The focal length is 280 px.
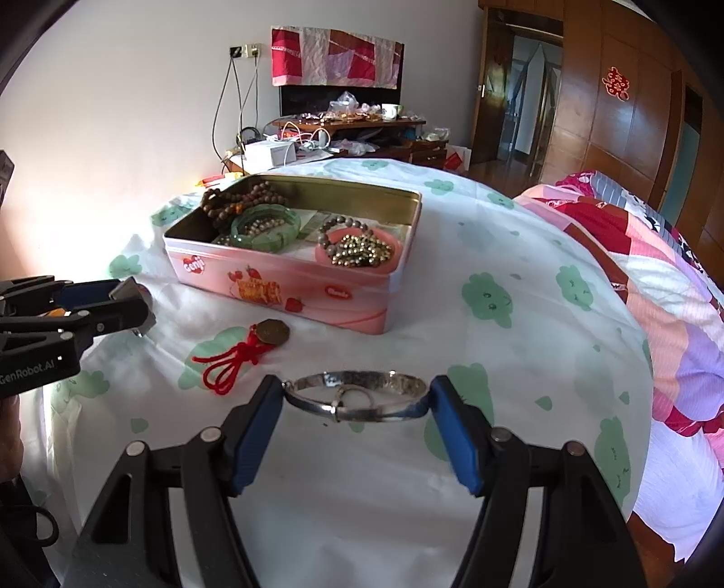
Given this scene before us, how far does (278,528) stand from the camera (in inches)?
3.73

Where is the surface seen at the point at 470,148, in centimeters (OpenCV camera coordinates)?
(130.1, -177.6, 251.7)

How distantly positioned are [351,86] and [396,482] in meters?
1.811

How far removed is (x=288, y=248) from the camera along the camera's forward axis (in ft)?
0.822

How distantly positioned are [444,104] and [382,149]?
1.276m

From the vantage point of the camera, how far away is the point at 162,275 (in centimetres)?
21.6

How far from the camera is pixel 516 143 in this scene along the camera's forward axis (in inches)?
139.68

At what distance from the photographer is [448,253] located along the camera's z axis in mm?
254

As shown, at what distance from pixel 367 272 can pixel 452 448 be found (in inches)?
4.00

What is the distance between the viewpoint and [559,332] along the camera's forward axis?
180 millimetres

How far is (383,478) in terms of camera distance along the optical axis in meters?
0.116

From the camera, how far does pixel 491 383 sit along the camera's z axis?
15.4 centimetres

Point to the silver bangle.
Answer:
(356, 397)

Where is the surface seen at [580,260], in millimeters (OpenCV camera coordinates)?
(275, -58, 249)

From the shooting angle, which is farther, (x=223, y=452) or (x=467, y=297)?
(x=467, y=297)

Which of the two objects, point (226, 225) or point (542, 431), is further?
point (226, 225)

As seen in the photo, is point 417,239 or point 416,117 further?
point 416,117

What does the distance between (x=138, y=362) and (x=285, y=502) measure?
0.137 metres
